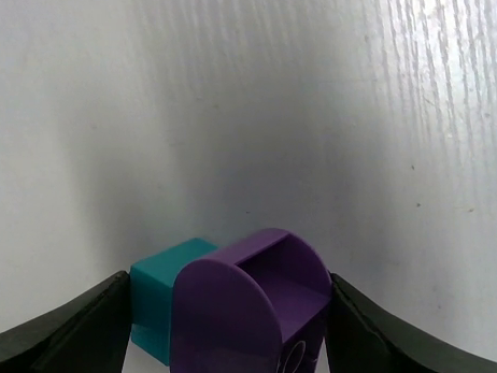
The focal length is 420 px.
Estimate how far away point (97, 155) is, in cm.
16.8
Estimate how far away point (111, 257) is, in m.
0.186
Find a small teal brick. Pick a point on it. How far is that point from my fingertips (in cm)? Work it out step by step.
Where the fingertips would meet: at (228, 282), depth ≈ 14.9 cm
Small teal brick: at (154, 274), depth ≈ 13.3 cm
Ahead = object depth - fingertip depth = 13.3 - 14.9 = -1.6 cm
Right of the fingertips ≈ -2.3 cm
Down from the fingertips ≈ -0.4 cm
Straight-line distance = √(ahead² + right² + down²) = √((-1.6)² + (-2.3)² + (-0.4)²) = 2.8 cm
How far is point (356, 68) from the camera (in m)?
0.137
